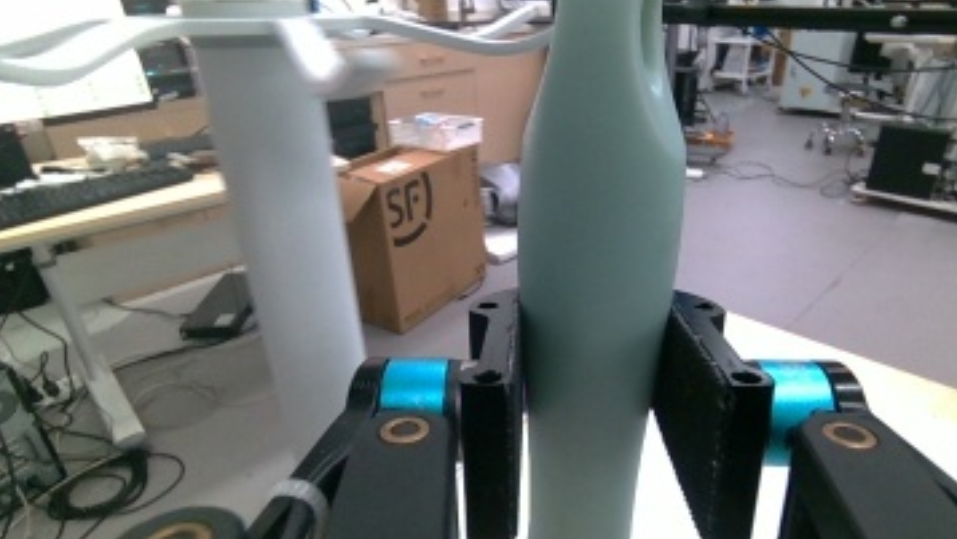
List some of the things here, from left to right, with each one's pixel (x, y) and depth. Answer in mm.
1. black keyboard: [186, 146]; 1564 mm
2. brown cardboard box: [414, 218]; 1880 mm
3. white plastic container: [427, 130]; 1999 mm
4. computer monitor: [867, 57]; 4610 mm
5. black computer tower: [907, 162]; 2807 mm

